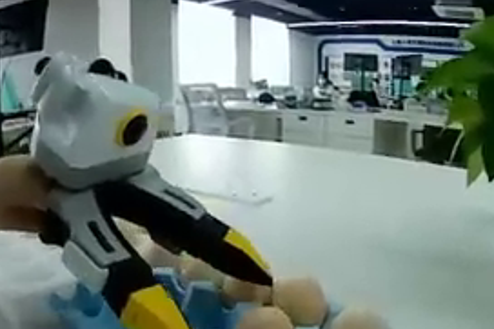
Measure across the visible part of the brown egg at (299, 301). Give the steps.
Physical span ≈ 3.6 cm
Opposite edges: (275, 301), (326, 301)
Span in pixels = 326 - 275 = 51 px
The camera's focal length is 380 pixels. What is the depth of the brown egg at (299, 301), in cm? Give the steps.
Depth = focal length · physical span / span in pixels = 380 · 3.6 / 51 = 26.8 cm
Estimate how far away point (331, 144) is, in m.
2.823
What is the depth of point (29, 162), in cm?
25.4
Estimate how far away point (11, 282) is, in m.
0.366
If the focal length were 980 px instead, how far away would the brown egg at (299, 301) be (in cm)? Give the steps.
Depth = focal length · physical span / span in pixels = 980 · 3.6 / 51 = 69.2 cm
